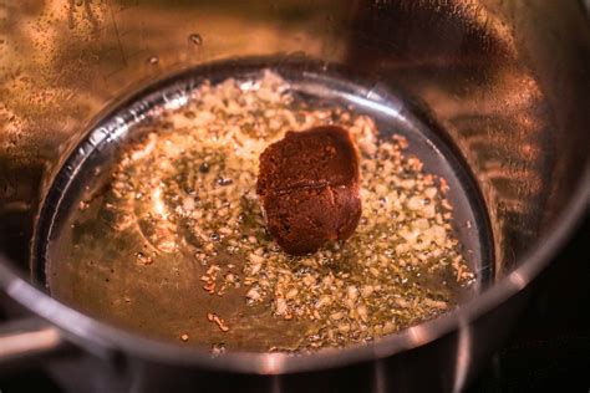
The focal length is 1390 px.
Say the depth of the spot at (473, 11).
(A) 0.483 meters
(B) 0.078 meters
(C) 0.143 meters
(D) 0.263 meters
A
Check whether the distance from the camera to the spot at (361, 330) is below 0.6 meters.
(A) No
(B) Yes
B
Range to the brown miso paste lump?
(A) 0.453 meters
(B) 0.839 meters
A
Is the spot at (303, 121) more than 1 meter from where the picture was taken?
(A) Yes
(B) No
B
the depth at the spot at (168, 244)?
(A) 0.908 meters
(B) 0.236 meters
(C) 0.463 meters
C
